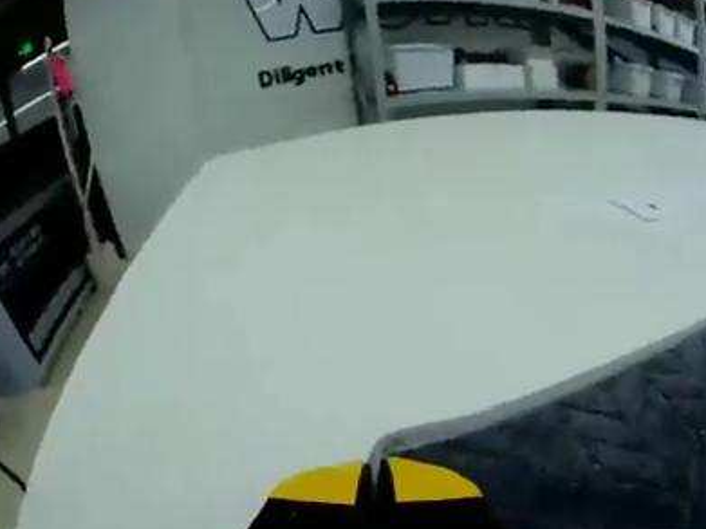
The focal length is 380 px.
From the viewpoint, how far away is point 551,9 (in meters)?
1.70

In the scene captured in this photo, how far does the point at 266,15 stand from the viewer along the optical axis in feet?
7.33

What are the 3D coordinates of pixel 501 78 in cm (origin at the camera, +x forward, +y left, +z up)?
(211.6, -92.7, 120.5)

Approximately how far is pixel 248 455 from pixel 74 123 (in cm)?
305.5

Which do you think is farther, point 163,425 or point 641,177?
point 641,177

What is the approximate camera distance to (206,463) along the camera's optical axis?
0.432ft

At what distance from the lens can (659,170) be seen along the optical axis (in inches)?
15.07

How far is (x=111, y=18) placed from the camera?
6.367ft

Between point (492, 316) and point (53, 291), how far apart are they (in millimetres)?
2406

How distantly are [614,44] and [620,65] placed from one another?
0.53 m

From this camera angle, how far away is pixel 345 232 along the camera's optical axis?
12.11 inches

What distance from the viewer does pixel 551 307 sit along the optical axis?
18.5 cm

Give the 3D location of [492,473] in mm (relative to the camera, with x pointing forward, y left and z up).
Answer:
(105, -45, -68)

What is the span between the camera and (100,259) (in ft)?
7.55

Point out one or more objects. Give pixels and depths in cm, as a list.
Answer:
- white table (380, 275): 24.0 cm
- white wall (172, 22): 209.8 cm

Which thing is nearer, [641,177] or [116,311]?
[116,311]

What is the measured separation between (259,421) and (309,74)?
2.76 meters

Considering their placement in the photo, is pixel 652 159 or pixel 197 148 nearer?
pixel 652 159
